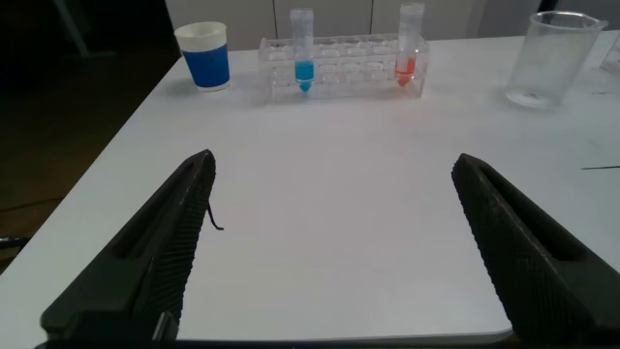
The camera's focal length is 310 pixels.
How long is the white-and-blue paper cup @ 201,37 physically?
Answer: I'd say 10.5 centimetres.
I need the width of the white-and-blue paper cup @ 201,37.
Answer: I'd say 6.3 centimetres.
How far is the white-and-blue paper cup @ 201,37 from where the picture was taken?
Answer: About 45.2 centimetres.
